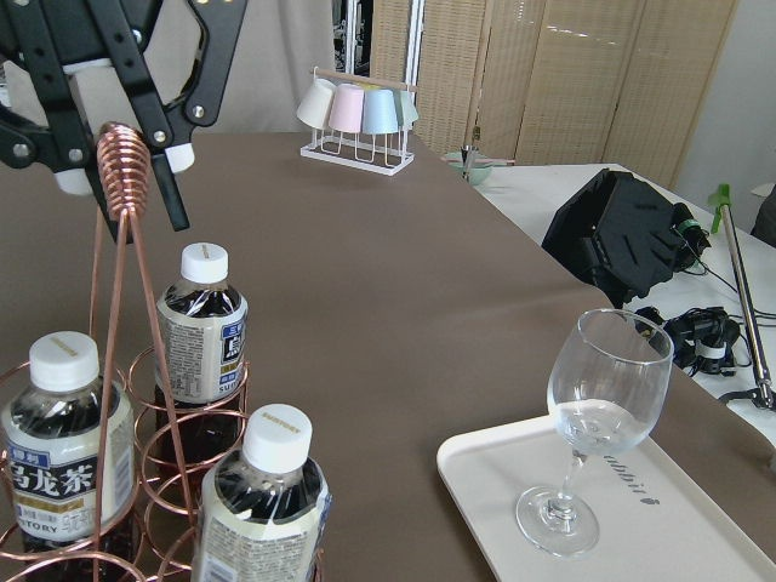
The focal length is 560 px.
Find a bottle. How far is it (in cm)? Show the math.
Location: (264, 494)
Endpoints: (201, 488), (330, 503)
Span in pixels = sqrt((330 - 201)^2 + (503 - 488)^2) = 130 px
Actual span: about 6.7 cm
Distance from the camera = focal length * actual span / span in pixels = 560 * 6.7 / 130 = 28.9 cm
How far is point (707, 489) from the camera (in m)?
0.520
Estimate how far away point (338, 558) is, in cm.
43.6
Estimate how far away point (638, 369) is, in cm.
36.1
